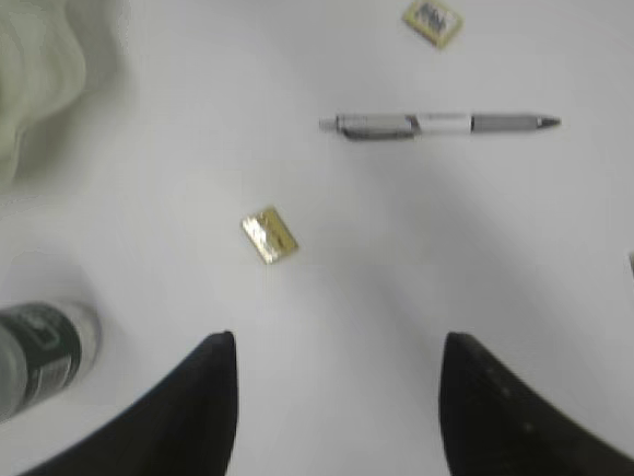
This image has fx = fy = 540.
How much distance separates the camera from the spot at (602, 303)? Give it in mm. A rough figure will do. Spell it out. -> Three hundred twenty-eight millimetres.
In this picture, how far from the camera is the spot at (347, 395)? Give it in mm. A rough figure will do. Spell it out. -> Three hundred thirty-six millimetres.
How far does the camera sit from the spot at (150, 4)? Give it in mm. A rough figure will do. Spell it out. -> Three hundred forty millimetres.
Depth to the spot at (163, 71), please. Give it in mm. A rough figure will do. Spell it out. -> Three hundred forty millimetres.
